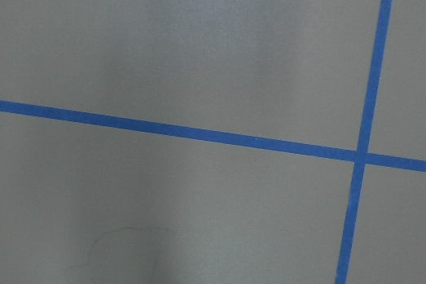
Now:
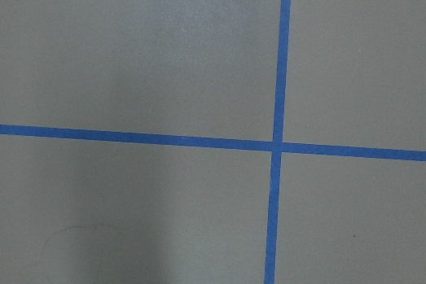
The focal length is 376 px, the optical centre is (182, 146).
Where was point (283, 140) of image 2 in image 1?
[369, 150]
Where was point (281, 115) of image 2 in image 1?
[369, 122]
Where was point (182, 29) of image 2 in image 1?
[266, 15]
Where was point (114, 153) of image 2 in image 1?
[178, 149]
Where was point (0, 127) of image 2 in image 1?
[53, 110]
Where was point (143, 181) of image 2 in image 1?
[208, 183]
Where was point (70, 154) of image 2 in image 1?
[129, 146]
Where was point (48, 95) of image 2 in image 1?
[109, 78]
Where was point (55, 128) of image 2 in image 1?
[115, 117]
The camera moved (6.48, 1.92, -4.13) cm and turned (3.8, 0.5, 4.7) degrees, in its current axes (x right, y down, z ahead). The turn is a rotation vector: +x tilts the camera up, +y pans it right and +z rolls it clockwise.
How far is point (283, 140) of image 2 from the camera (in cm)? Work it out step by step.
Match in image 1: (369, 150)
Lens distortion: small
Corrected for the turn = (369, 150) rotated by (-3.8, -0.5, -4.7) degrees = (366, 160)
Disparity in x = 366 - 283 = 83 px
Pixels from centre = 366 - 182 = 184 px
Depth = (focal length · move right - pixels from centre · move ahead) / disparity = (376 · 6.48 - 184 · (-4.13)) / 83 = (2436.48 - (-759.92)) / 83 = 3196.4 / 83 = 38.5 cm
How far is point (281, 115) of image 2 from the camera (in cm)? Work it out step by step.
Match in image 1: (369, 122)
Lens distortion: small
Corrected for the turn = (369, 122) rotated by (-3.8, -0.5, -4.7) degrees = (363, 132)
Disparity in x = 363 - 281 = 82 px
Pixels from centre = 363 - 182 = 181 px
Depth = (focal length · move right - pixels from centre · move ahead) / disparity = (376 · 6.48 - 181 · (-4.13)) / 82 = (2436.48 - (-747.53)) / 82 = 3184.01 / 82 = 38.8 cm
